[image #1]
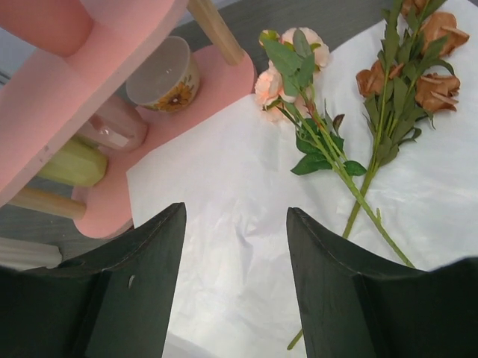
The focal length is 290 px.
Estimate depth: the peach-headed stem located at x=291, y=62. In camera coordinates, the peach-headed stem located at x=291, y=62 has a depth of 0.343m.
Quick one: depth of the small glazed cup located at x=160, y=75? The z-distance from the camera to the small glazed cup located at x=160, y=75 is 0.431m.
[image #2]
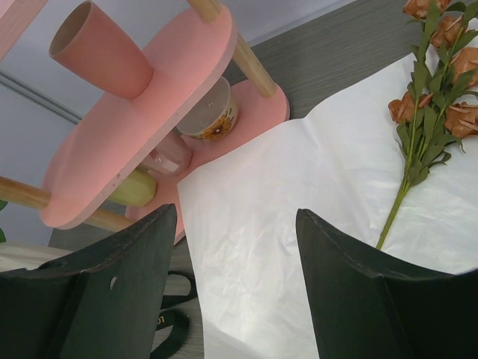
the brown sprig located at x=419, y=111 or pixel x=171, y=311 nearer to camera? For the brown sprig located at x=419, y=111 versus pixel x=171, y=311, closer to the camera is the brown sprig located at x=419, y=111.
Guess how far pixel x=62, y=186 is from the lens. The distance between the lens and pixel x=62, y=186 is 0.421m.
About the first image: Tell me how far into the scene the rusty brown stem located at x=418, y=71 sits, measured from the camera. The camera sees the rusty brown stem located at x=418, y=71 at a depth of 0.311m.
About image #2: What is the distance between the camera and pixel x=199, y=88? From the lens, pixel x=199, y=88 is about 0.339m away.
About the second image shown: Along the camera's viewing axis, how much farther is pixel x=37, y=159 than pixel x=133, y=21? Subtracting the depth of pixel x=133, y=21 from that of pixel x=37, y=159 gives 0.218m.
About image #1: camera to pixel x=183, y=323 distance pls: From where the picture was taken, pixel x=183, y=323 is about 0.360m away.
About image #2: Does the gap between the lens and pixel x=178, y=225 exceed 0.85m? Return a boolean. False
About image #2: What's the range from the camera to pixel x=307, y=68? The camera is separated from pixel x=307, y=68 by 0.513m.
